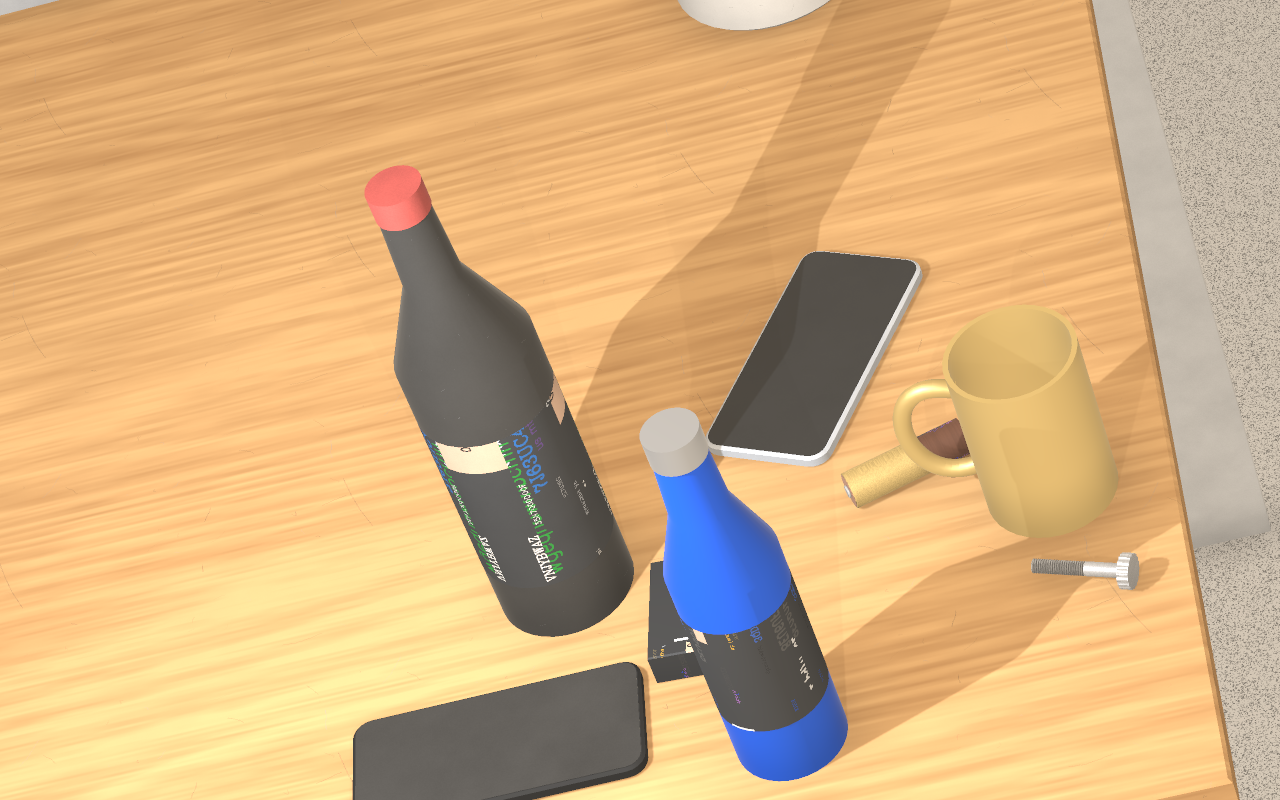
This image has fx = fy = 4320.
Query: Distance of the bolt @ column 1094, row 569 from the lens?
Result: Its depth is about 2.24 m.
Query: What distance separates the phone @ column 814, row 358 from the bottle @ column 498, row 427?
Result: It's about 0.26 m.
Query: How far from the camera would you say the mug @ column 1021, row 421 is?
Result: Roughly 2.22 m.
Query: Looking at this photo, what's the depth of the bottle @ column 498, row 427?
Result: Close to 2.23 m.
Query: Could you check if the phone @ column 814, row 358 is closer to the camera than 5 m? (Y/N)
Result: Y
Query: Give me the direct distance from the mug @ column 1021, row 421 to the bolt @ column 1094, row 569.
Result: It's about 0.09 m.
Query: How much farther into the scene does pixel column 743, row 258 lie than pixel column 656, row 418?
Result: 0.42 m, approximately.
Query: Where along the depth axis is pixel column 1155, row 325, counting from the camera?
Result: The depth is 3.13 m.
